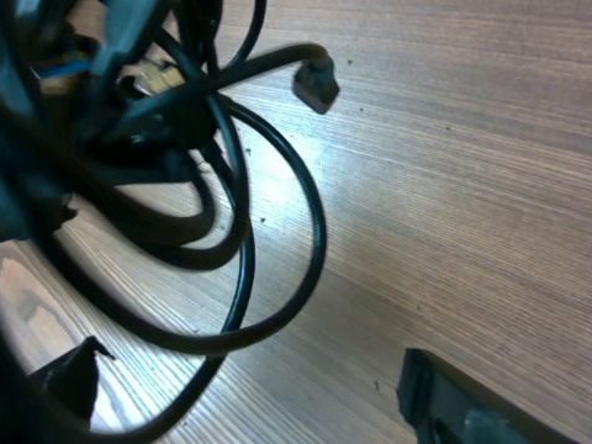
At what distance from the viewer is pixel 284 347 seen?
35.3 centimetres

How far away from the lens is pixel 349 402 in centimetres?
32.1

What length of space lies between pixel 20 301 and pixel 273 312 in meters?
0.41

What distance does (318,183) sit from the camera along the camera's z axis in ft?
1.24

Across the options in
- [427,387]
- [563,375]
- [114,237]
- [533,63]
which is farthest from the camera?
[114,237]

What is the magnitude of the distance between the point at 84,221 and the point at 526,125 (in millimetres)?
495

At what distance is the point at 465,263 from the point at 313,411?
0.17 metres

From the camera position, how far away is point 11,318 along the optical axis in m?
0.53

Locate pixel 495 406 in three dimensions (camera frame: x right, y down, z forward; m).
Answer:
(0.033, 0.031, 0.070)

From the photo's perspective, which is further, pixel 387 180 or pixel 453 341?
pixel 387 180

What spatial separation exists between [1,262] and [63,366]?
63.8cm

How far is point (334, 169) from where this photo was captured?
37.3cm

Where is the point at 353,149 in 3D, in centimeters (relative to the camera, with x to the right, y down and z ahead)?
(5.1, -6.5, 37.0)

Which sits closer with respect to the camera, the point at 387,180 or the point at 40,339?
the point at 387,180

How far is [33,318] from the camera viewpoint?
50.7 cm

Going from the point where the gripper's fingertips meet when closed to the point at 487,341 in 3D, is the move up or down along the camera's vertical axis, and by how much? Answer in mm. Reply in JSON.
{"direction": "down", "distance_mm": 49}

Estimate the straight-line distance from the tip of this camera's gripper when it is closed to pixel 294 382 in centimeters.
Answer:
26.9

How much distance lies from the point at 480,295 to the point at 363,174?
133 mm

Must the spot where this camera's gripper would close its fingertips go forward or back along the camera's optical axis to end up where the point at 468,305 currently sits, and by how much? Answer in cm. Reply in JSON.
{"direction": "forward", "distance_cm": 21.0}

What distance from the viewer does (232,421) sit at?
1.173 feet

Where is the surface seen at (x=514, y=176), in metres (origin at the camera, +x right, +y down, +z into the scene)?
(0.160, -0.033, 0.311)

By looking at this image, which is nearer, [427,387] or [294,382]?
[427,387]

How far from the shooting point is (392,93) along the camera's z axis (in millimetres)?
367

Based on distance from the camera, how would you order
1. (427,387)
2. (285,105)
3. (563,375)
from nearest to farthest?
(427,387)
(563,375)
(285,105)

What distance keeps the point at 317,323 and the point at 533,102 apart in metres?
0.24

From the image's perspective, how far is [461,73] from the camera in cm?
34.5

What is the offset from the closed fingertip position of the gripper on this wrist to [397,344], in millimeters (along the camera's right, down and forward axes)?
(87, 60, 222)
